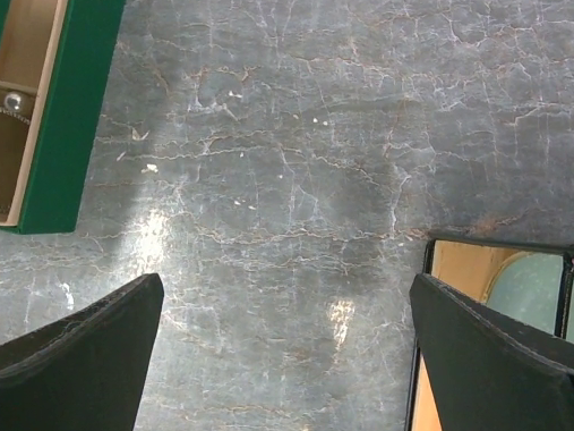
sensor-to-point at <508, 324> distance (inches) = 3.8
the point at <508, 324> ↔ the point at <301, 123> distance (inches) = 9.0
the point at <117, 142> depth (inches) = 12.2
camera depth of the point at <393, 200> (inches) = 11.8
